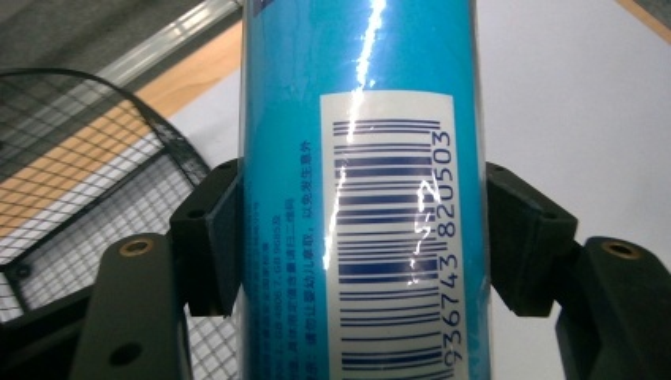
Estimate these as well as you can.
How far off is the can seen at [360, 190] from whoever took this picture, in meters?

0.065 m

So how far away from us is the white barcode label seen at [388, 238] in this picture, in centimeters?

6.4 cm

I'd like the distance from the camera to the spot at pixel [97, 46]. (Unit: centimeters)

96.7 cm

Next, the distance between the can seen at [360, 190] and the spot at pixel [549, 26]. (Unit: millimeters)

410 mm

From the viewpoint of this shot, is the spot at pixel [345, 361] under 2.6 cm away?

Nope

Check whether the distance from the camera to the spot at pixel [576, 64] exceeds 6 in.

Yep

